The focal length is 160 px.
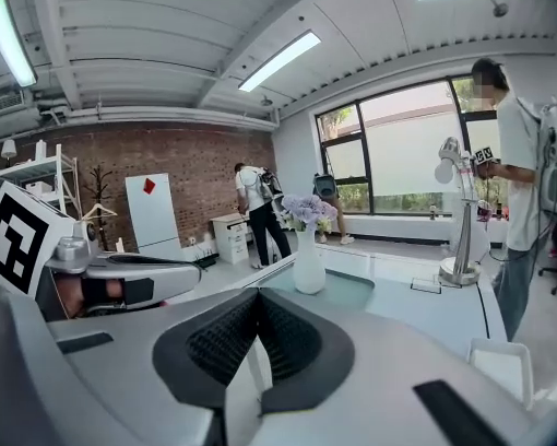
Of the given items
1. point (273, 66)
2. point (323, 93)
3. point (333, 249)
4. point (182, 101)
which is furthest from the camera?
point (323, 93)

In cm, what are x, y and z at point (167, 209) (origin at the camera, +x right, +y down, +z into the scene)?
(-137.1, -15.4, 177.9)

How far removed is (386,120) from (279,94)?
6.438ft

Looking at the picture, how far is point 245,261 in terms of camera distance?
2.640 m

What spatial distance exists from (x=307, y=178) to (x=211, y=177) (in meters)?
1.920

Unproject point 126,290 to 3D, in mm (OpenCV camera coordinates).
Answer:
(-120, 57, 97)

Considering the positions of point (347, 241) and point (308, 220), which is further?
point (347, 241)

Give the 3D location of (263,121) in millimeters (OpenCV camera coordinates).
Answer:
(-268, -2029, 2957)

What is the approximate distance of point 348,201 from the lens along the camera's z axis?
3.170 m

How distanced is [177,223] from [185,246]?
1.357ft

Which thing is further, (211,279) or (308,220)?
(211,279)

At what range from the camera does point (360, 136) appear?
2.627 metres

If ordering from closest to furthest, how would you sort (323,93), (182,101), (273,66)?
1. (273,66)
2. (182,101)
3. (323,93)

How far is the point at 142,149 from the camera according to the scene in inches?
73.30

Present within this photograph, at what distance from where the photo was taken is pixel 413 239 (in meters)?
2.279

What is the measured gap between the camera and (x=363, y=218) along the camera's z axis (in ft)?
9.250

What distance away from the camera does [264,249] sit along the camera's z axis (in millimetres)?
2043

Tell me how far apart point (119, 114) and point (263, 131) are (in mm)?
2833

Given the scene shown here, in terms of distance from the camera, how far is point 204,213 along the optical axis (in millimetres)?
2716

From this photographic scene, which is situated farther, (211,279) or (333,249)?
(211,279)

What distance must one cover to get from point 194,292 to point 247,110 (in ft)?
11.387

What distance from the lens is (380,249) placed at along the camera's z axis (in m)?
2.367

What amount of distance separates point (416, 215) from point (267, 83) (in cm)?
330.7
